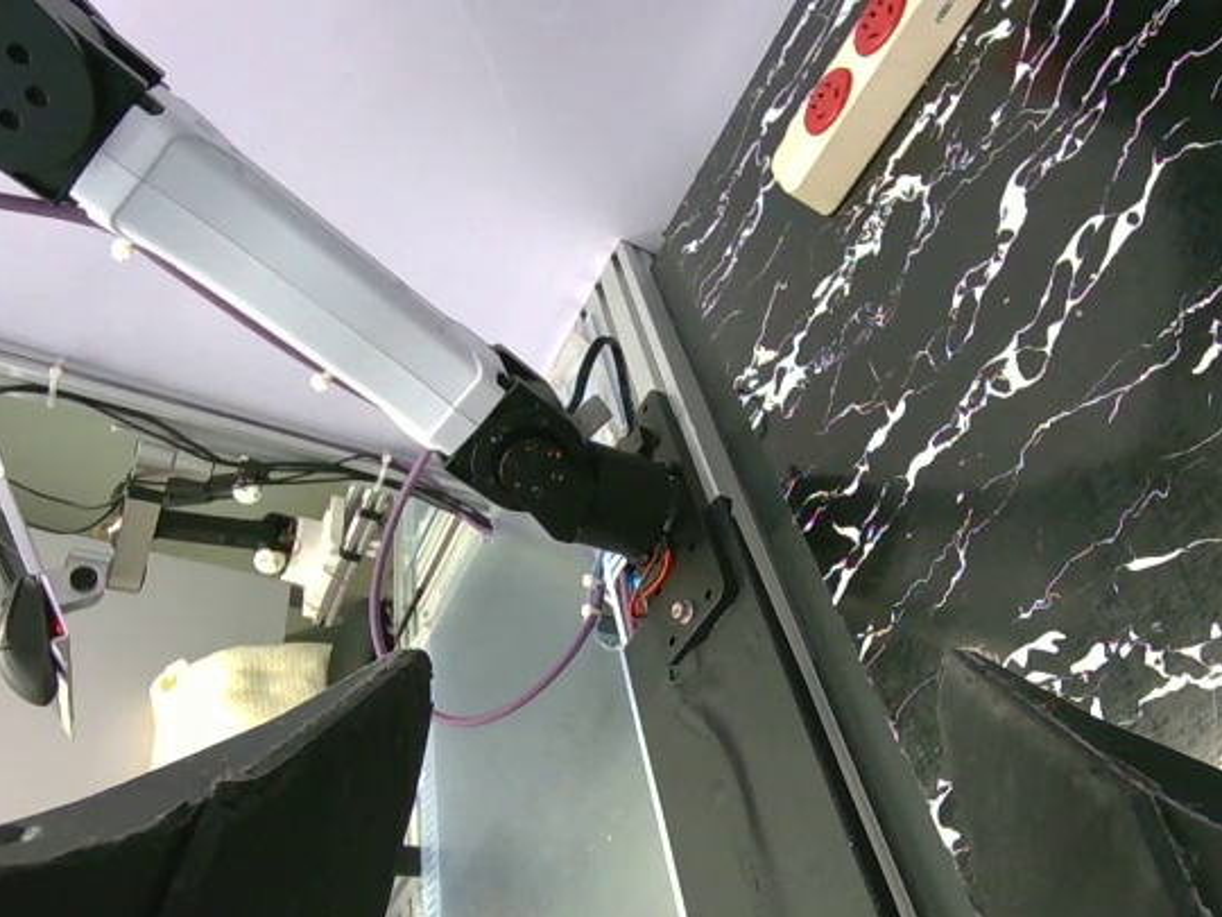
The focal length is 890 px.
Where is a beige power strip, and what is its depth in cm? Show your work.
Position in the image: (901, 39)
Endpoints: (836, 63), (903, 109)
Apparent size = √((903 - 836)² + (109 - 63)²) = 81 px
True size ≈ 4.3 cm
Distance = focal length × true size / apparent size = 890 × 4.3 / 81 = 47.2 cm
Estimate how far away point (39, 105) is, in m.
0.32
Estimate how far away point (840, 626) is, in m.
0.42
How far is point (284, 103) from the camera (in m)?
0.63
